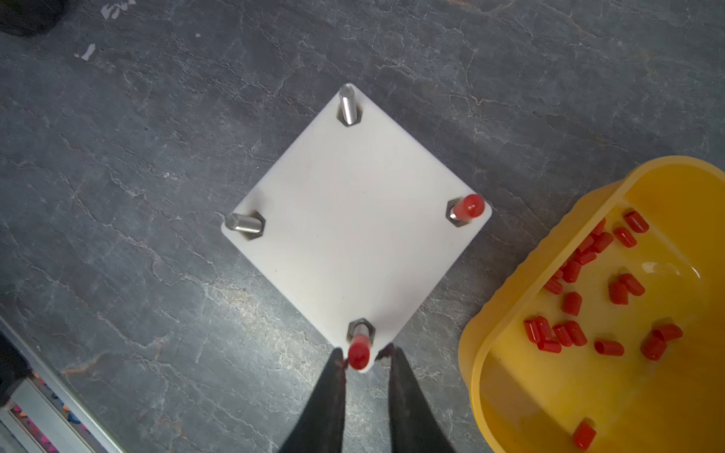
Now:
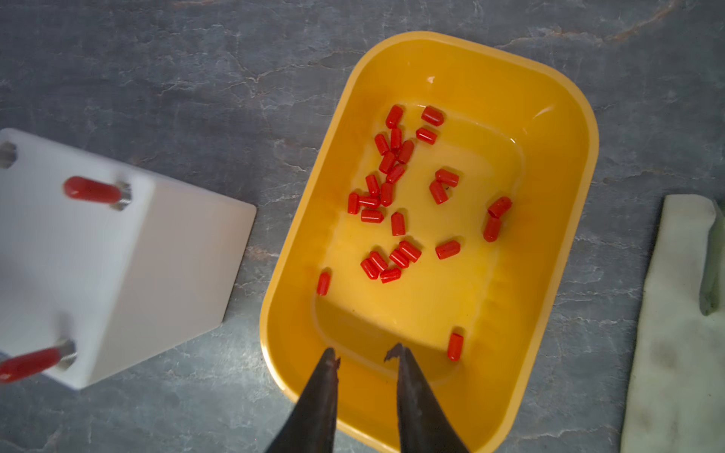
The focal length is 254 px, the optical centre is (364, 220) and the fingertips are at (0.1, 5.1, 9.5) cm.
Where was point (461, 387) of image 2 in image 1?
out of view
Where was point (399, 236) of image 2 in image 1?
[568, 315]
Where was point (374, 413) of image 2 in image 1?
out of view
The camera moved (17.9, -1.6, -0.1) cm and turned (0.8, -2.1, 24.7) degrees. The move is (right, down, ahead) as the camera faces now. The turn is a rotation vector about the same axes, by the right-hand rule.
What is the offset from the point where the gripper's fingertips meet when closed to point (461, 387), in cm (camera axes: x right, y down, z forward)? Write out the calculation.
Same point in image 1: out of view, so can't triangulate
Depth by eye ≈ 20.1 cm
Right of the camera ≈ 7.7 cm
Down from the camera ≈ 12.3 cm
Offset = (right, down, depth) - fingertips = (7.7, 12.3, 20.1) - (0.1, 5.1, 9.5) = (7.6, 7.2, 10.6) cm
Is that point where the fingertips would close? no
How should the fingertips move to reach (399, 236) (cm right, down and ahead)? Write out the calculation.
Same point in image 1: (568, 315)
Lens distortion: small
With the camera's turn undone = (568, 315) rotated by (-0.8, 2.1, -24.7) degrees = (607, 223)
Shift in x = 607 - 399 = 208 px
Pixels from centre = 607 - 364 = 243 px
Depth = (focal length · move right - pixels from centre · move ahead) / shift = (254 · 17.9 - 243 · (-0.1)) / 208 = (4546.6 - (-24.3)) / 208 = 4570.9 / 208 = 22.0 cm
Right of the camera = (x - centre x) · depth / focal length = (399 - 364) · 22.0 / 254 = 3.0 cm
Down from the camera = (y - centre y) · depth / focal length = (236 - 220) · 22.0 / 254 = 1.4 cm
Offset = (right, down, depth) - fingertips = (3.0, 1.4, 22.0) - (0.1, 5.1, 9.5) = (2.9, -3.7, 12.5) cm
Is that point where the fingertips would close? no
